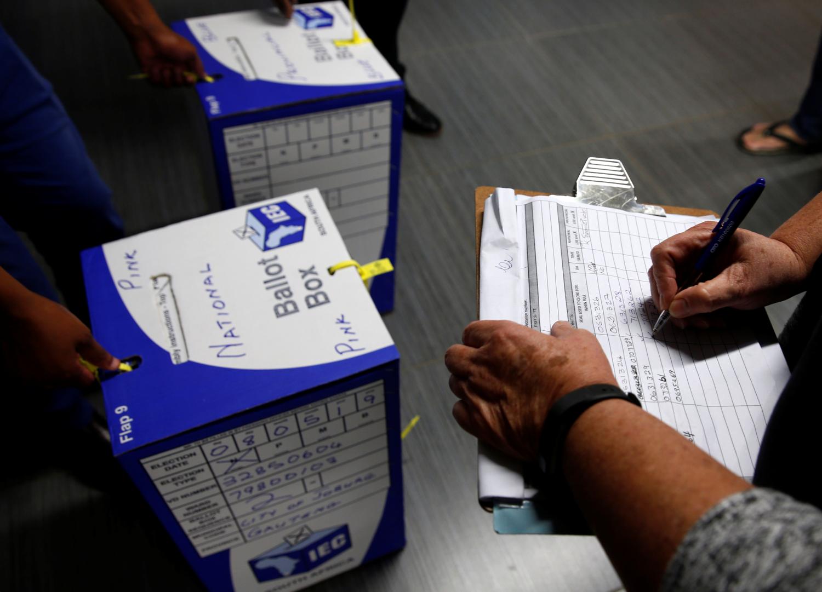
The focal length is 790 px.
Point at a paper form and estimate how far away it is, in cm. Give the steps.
Pixel: (623, 317)
Edge pixels: (487, 205), (764, 431)
Span in pixels = sqrt((764 - 487)^2 + (431 - 205)^2) = 357 px
Physical span: about 30.0 cm
Distance from the camera = focal length * physical span / span in pixels = 790 * 30.0 / 357 = 66.4 cm
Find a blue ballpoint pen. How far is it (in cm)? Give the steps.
Pixel: (718, 238)
Edge pixels: (652, 335), (761, 177)
Span in pixels = sqrt((761 - 652)^2 + (335 - 177)^2) = 192 px
Physical span: about 15.3 cm
Distance from the camera = focal length * physical span / span in pixels = 790 * 15.3 / 192 = 63.0 cm
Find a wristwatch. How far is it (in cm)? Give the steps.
Pixel: (568, 419)
Edge pixels: (538, 460), (608, 384)
Span in pixels = sqrt((608 - 538)^2 + (460 - 384)^2) = 103 px
Physical span: about 7.4 cm
Distance from the camera = focal length * physical span / span in pixels = 790 * 7.4 / 103 = 56.8 cm
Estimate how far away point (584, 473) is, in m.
0.541
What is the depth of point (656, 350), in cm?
65.0
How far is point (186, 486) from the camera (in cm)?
80.3
